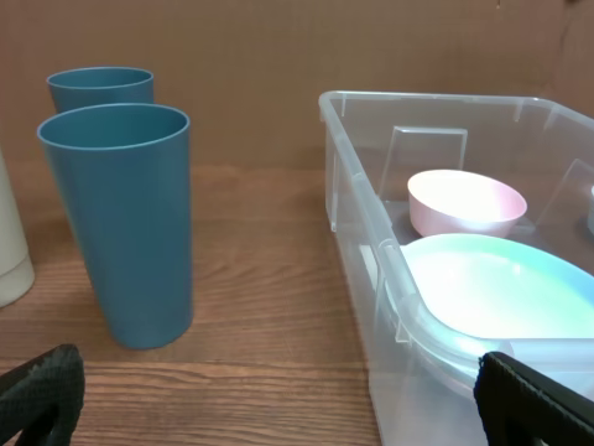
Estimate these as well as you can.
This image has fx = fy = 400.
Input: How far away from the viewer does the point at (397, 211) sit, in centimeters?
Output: approx. 48.9 centimeters
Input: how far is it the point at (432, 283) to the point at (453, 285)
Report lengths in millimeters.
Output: approx. 18 millimeters
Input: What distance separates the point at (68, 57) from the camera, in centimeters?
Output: approx. 52.2 centimeters
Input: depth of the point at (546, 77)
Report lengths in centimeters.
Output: approx. 56.3 centimeters
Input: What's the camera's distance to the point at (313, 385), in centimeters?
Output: approx. 28.2 centimeters
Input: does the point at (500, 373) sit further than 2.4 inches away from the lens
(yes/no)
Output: yes
